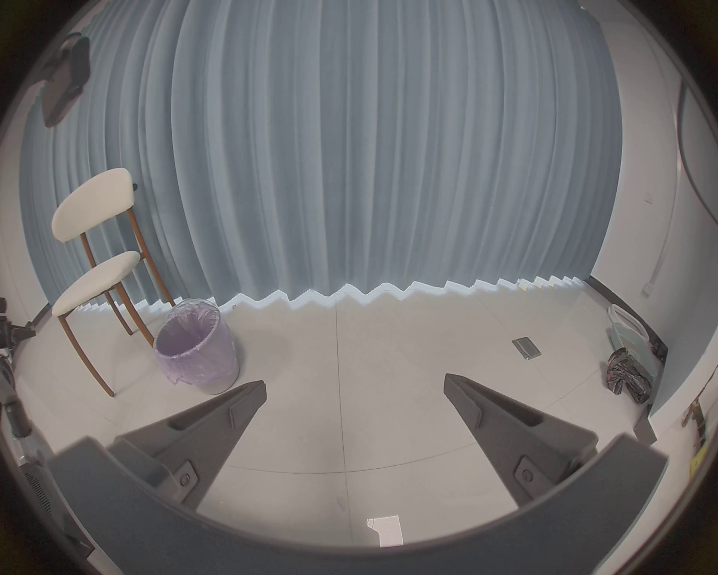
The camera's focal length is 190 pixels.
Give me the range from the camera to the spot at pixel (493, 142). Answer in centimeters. 60 cm or so.
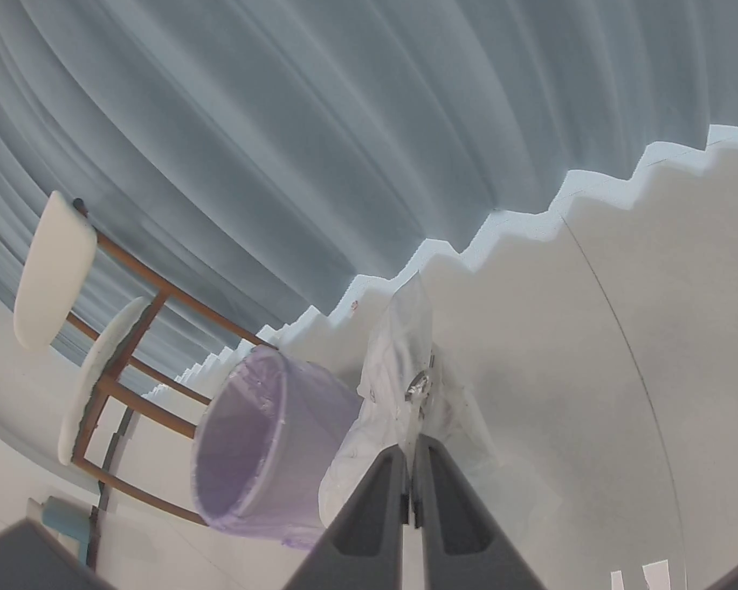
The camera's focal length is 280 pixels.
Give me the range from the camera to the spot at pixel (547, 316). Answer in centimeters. 36 cm or so.
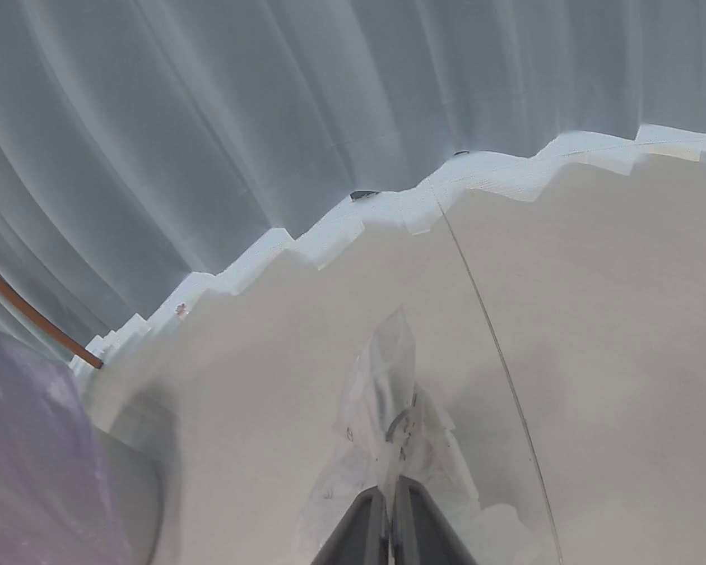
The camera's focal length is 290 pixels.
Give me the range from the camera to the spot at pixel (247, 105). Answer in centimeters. 36 cm or so.
